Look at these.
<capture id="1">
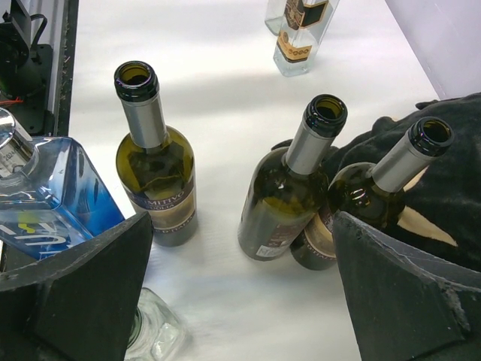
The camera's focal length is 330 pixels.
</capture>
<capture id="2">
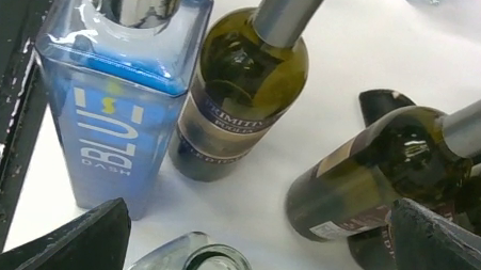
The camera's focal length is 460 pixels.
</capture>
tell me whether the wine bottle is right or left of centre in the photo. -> right
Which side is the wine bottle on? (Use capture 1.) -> left
